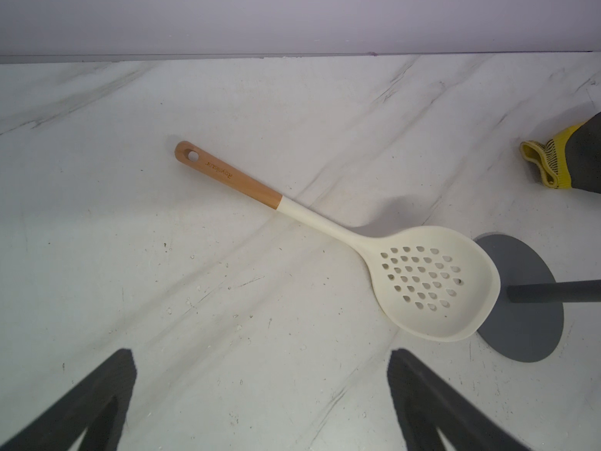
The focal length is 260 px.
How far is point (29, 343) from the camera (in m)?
0.230
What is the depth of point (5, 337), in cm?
22.8
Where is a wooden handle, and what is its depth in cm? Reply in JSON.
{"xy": [208, 165], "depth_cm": 27.6}
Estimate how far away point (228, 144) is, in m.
0.310
